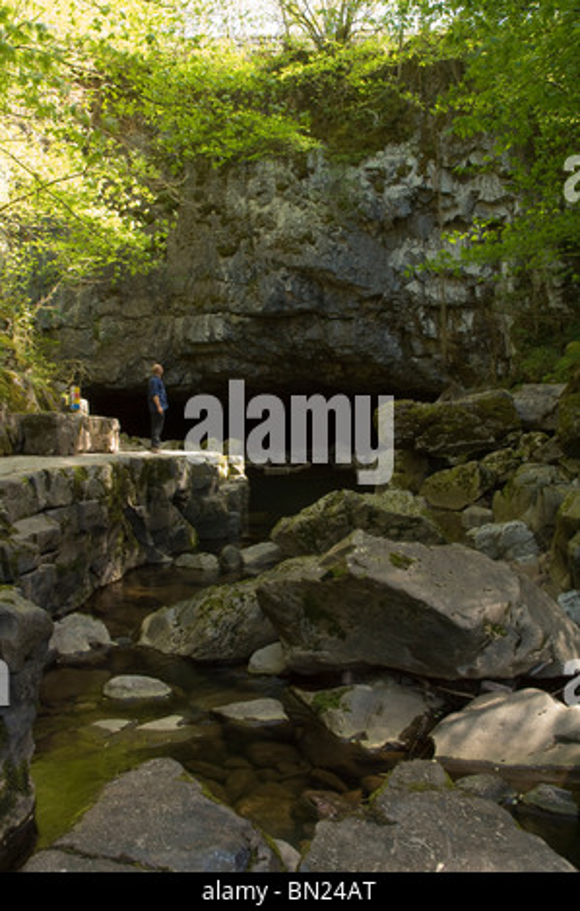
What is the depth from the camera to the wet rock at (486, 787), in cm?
410.9
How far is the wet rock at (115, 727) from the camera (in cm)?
516.8
